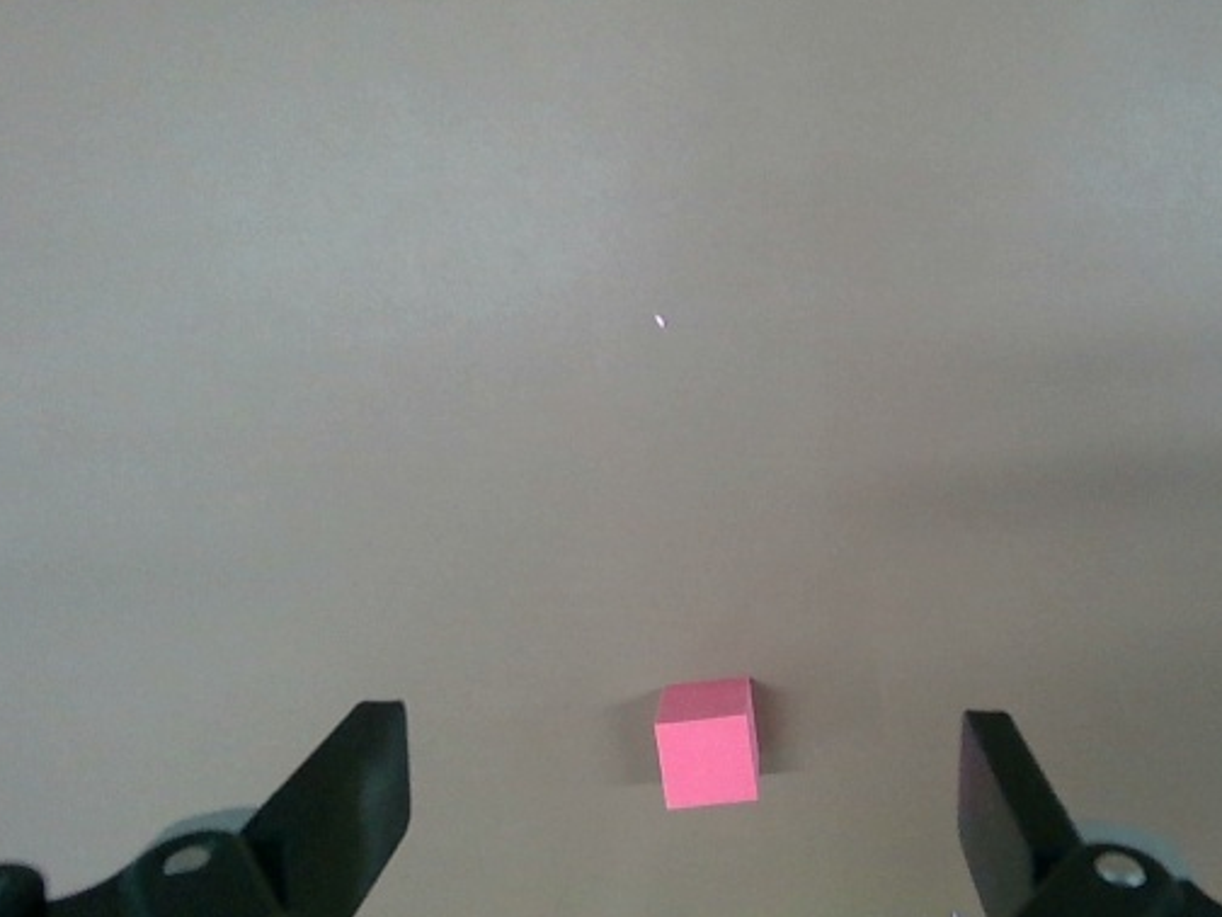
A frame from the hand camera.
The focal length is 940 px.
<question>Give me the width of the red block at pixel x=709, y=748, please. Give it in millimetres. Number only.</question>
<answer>65</answer>
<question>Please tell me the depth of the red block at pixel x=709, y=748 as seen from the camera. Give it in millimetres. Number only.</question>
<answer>611</answer>
